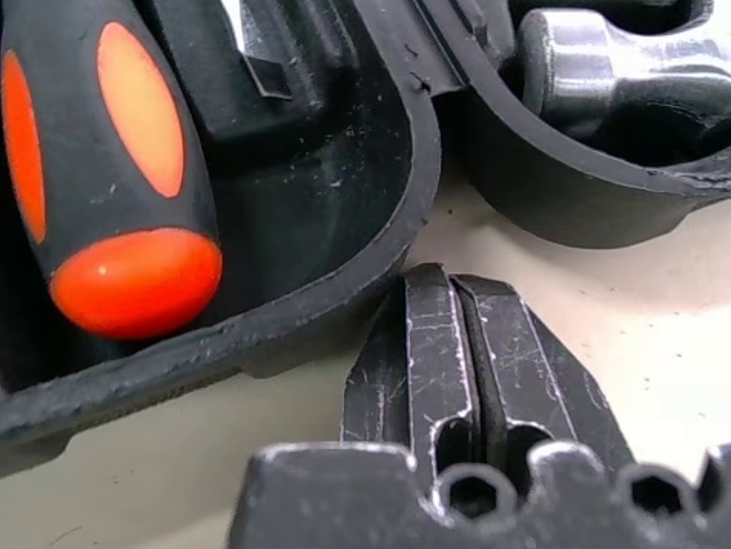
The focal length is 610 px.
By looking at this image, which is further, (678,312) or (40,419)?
(678,312)

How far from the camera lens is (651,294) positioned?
11.4cm

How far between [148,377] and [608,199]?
7.2cm

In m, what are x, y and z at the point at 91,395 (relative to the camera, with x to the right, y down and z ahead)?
(-0.031, 0.014, 0.071)

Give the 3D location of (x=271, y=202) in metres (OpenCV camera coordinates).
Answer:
(-0.018, -0.014, 0.117)

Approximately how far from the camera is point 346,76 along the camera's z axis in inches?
4.14

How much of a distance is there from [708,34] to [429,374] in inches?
3.55

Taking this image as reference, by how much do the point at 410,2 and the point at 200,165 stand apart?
47 millimetres

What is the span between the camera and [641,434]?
0.334 feet

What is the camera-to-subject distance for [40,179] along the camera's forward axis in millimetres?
85

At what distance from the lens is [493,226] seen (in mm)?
122

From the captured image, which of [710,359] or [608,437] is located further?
[710,359]

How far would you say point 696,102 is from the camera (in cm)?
10.6

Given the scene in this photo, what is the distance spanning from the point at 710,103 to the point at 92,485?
0.125 m

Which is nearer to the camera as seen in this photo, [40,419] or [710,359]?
[40,419]

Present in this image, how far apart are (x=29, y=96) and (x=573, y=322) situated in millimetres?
96

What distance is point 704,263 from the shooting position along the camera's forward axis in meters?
0.118

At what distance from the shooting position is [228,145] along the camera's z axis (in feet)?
0.355

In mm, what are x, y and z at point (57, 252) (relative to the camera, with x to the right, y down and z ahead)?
(-40, -3, 82)

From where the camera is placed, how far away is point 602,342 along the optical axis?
4.33 inches

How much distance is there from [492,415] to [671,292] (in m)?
0.069
